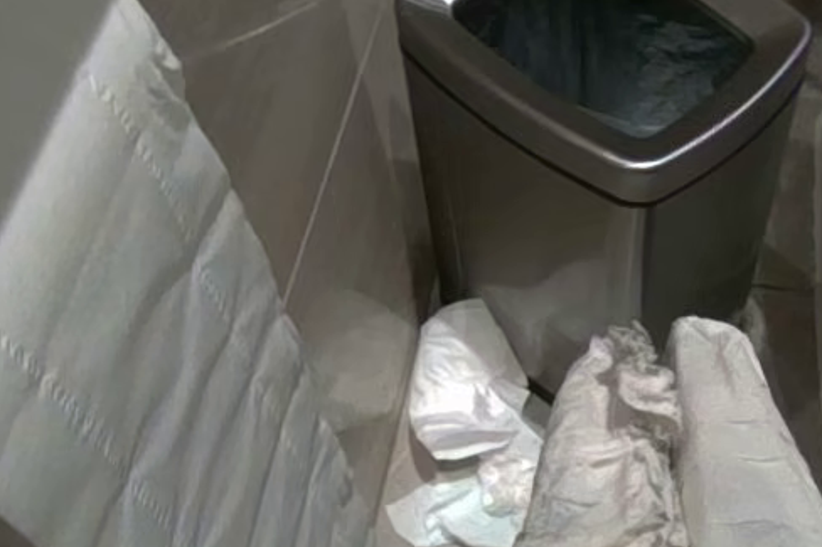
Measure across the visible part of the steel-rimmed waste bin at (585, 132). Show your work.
Real span: about 24.7 cm
Endpoints: (421, 160), (793, 97)
Span in pixels = sqrt((793 - 421)^2 + (160 - 97)^2) = 377 px
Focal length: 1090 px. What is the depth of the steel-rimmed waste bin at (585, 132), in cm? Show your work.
Depth = focal length * real span / span in pixels = 1090 * 24.7 / 377 = 71.4 cm
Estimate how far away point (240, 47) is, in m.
0.503
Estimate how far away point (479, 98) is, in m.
0.653
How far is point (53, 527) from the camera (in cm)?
18.5
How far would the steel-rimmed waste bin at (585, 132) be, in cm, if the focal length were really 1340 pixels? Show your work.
Depth = focal length * real span / span in pixels = 1340 * 24.7 / 377 = 87.8 cm
